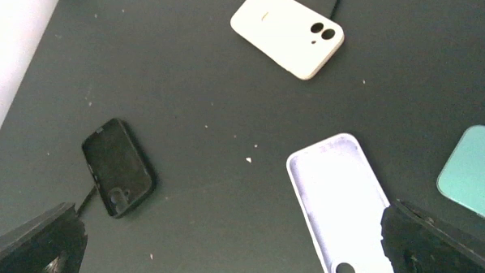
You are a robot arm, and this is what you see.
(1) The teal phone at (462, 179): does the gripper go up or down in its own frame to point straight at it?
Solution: down
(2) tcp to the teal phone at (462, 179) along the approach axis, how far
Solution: 144 mm
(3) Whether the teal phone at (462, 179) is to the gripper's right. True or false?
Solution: true
